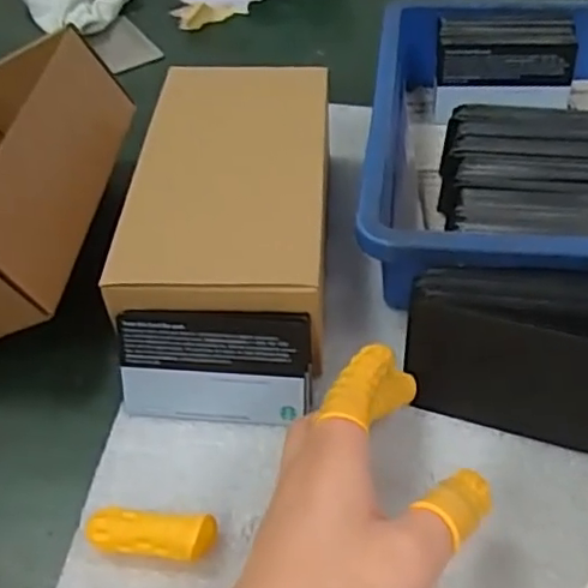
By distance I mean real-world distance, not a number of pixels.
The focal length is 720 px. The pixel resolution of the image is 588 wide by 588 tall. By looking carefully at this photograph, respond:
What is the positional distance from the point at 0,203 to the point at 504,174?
0.799 ft

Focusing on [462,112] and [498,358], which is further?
[462,112]

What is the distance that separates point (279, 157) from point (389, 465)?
16.7cm

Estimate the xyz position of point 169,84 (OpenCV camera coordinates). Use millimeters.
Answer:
(-72, -122, 415)

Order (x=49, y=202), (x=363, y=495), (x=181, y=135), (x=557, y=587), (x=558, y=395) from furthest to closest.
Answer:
(x=181, y=135), (x=49, y=202), (x=558, y=395), (x=557, y=587), (x=363, y=495)

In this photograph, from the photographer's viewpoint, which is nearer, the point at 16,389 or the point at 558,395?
the point at 558,395

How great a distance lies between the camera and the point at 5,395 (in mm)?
357

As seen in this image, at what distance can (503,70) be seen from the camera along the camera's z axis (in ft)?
1.49

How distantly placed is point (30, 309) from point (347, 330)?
15.8 cm

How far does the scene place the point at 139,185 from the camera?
362 millimetres

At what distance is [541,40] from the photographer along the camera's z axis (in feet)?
1.47

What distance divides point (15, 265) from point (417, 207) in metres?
0.22

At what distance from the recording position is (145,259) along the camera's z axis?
32.1 cm

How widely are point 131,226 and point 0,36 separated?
1.779 feet

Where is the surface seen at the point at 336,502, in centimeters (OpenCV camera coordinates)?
(1.4, 6.9, 24.0)

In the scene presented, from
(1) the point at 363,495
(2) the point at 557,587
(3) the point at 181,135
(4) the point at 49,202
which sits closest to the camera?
(1) the point at 363,495

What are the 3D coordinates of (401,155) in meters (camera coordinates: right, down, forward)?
(0.065, -0.085, 0.437)

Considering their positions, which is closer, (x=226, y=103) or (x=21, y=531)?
(x=21, y=531)

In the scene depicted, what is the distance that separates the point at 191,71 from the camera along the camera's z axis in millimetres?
424

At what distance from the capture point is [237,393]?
33.3cm

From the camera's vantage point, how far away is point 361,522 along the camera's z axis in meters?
0.24

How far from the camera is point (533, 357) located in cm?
31.6

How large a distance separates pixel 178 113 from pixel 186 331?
0.470 feet
